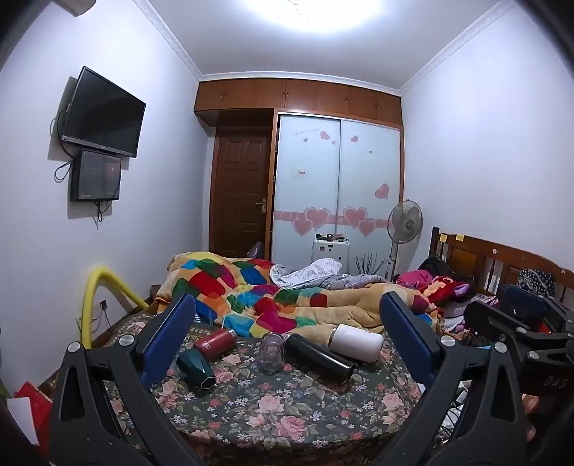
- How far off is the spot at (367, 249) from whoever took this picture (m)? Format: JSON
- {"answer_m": 2.399}
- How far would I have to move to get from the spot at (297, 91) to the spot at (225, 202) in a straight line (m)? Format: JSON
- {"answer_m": 1.760}
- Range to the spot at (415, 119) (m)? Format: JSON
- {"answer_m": 1.903}
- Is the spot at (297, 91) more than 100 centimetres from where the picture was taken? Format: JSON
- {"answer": true}
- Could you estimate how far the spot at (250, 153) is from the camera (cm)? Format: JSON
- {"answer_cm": 291.2}
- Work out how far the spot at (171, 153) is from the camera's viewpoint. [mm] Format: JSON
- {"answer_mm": 1916}
